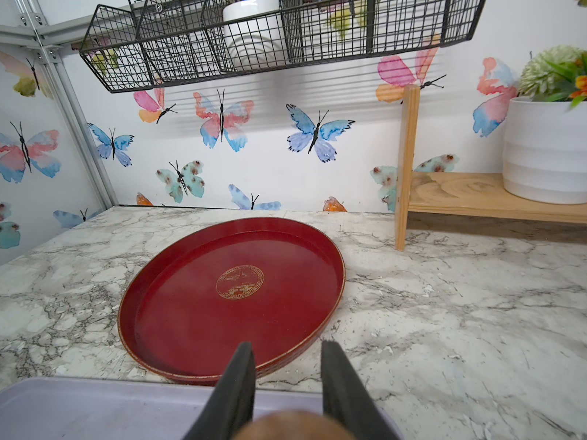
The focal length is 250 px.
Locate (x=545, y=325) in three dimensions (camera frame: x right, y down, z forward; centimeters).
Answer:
(26.5, 10.3, 27.2)

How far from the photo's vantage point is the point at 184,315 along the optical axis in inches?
12.28

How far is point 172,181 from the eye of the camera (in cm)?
65.1

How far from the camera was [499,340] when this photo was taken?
0.26 m

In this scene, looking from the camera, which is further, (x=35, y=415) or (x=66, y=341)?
(x=66, y=341)

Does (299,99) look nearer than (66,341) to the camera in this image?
No

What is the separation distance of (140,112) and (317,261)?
557 mm

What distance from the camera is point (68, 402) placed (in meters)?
0.23

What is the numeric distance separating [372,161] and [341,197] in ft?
0.31

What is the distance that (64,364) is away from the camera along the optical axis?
26.6 cm

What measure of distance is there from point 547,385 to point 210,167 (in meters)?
0.63

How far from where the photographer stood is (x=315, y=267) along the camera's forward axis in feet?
1.23

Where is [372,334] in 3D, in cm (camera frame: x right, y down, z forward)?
(8.6, 11.7, 27.5)

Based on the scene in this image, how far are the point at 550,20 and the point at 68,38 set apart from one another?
89.4 cm

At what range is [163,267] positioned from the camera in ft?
1.30

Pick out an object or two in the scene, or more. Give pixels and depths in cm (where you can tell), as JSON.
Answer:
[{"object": "red tray", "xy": [175, 305], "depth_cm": 32.8}, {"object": "roller", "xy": [290, 426]}]

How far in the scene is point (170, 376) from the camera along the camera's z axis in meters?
0.23

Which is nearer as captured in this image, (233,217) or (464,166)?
(464,166)
